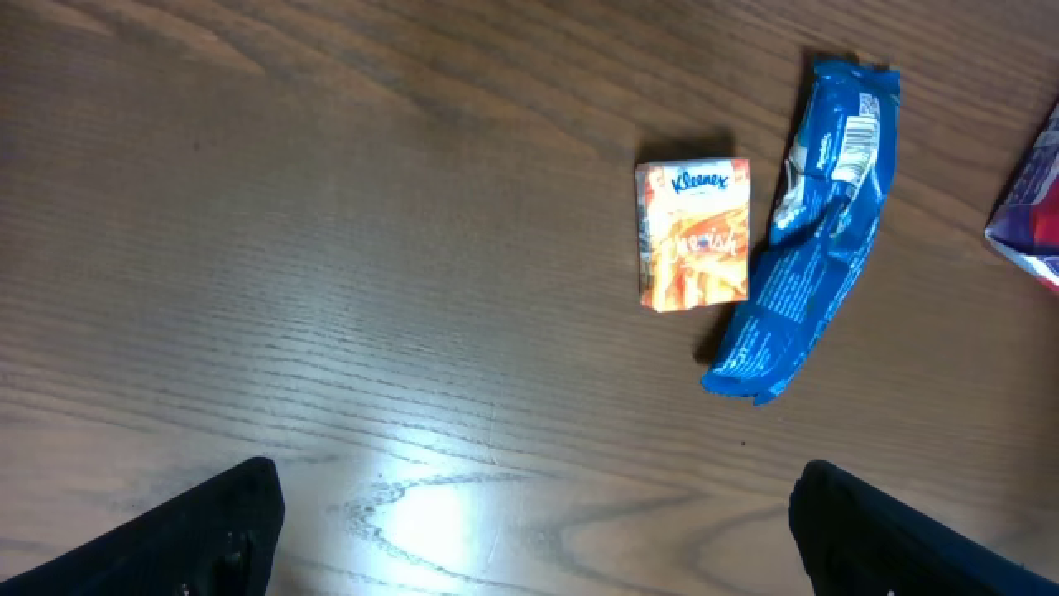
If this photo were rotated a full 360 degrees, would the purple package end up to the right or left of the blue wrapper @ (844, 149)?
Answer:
right
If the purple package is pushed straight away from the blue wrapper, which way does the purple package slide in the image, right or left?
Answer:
right
